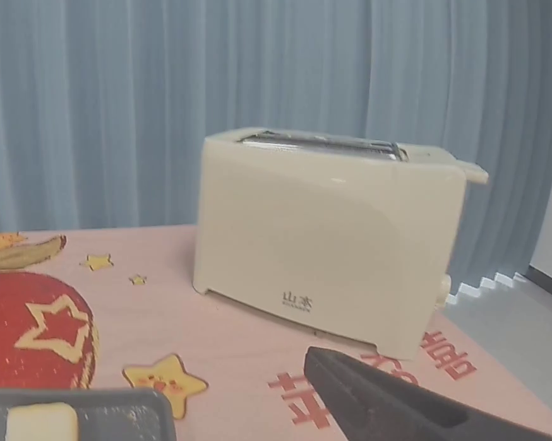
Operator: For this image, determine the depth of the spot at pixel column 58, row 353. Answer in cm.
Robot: 21 centimetres.
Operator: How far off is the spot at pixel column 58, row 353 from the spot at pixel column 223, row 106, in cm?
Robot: 85 centimetres.
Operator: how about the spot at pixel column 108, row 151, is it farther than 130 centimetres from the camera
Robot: No.
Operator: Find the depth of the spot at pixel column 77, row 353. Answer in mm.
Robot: 220 millimetres.
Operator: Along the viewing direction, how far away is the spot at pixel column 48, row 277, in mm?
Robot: 300 millimetres.
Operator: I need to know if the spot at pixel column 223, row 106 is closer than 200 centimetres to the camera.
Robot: Yes.
